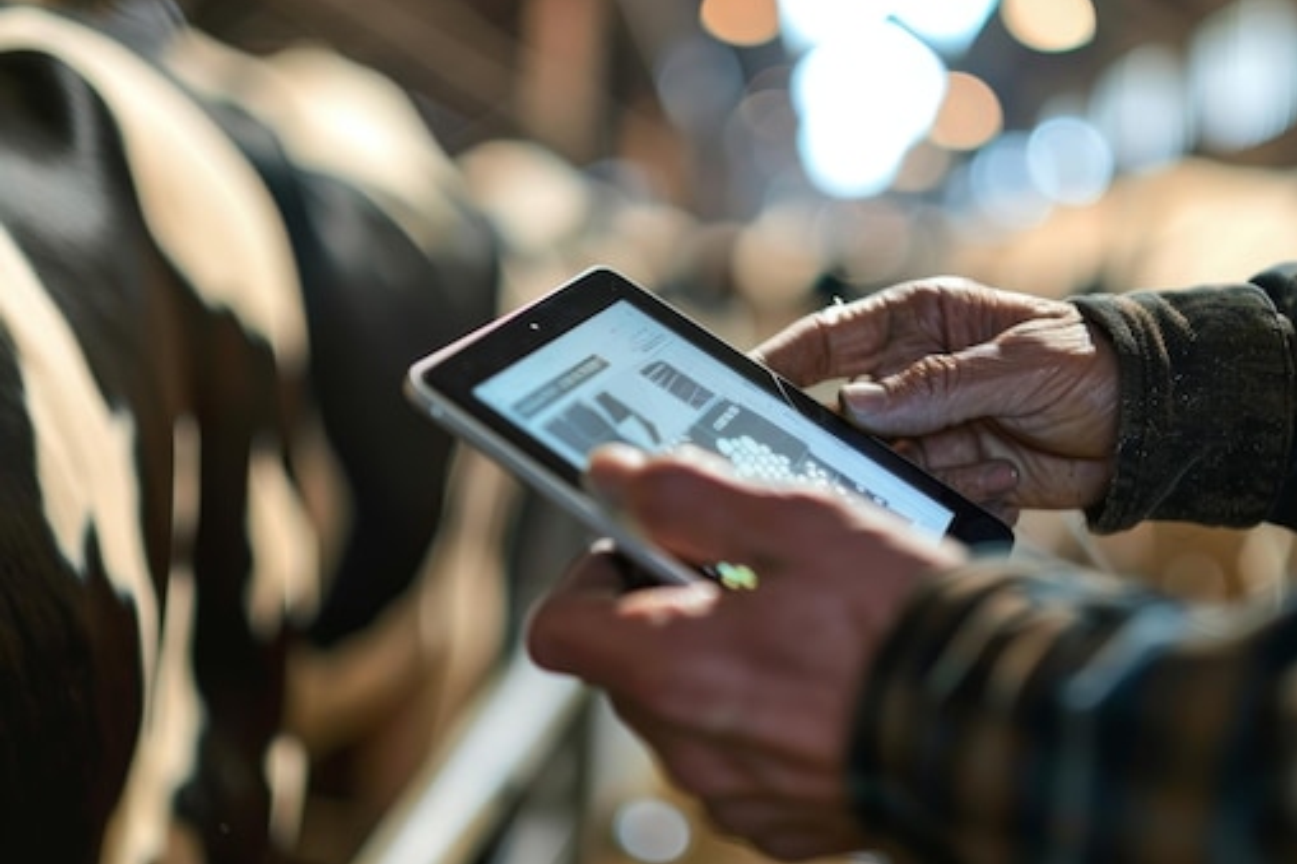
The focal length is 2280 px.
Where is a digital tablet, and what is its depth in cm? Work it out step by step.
Location: (661, 406)
Endpoints: (421, 360), (1012, 533)
Size in the image = √((1012 − 421)² + (533 − 360)²) = 616 px
Actual size ≈ 21.0 cm
Distance from the camera = focal length × actual size ÷ size in the image = 2280 × 21.0 ÷ 616 = 77.7 cm
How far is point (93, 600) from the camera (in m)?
0.873
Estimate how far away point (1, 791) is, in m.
0.806
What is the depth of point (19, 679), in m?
0.818
